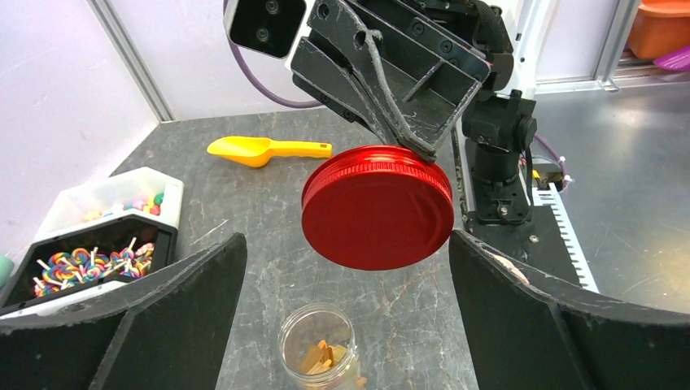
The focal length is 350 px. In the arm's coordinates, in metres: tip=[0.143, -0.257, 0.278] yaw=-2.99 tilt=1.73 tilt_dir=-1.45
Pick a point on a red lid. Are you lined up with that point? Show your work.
Red lid: at (377, 209)
Where the gripper would land if lowered vertically: (345, 239)
Offset right in the picture ≈ 0.016 m
Offset up in the picture ≈ -0.001 m
Picture right, in the arm's axes = (cos(yaw), sin(yaw)) = (cos(-2.99), sin(-2.99)) = (-0.989, -0.151)
Picture up, in the arm's axes = (-sin(yaw), cos(yaw)) = (0.151, -0.989)
Move = offset right × picture right + offset up × picture up = 0.016 × (-0.989, -0.151) + (-0.001) × (0.151, -0.989) = (-0.016, -0.001) m
New position = tip + move = (0.143, -0.257) + (-0.016, -0.001) = (0.127, -0.258) m
Length of the move = √((-0.016)² + (-0.001)²) = 0.016 m
Lined up (within 0.02 m)? 0.016 < 0.02, so yes
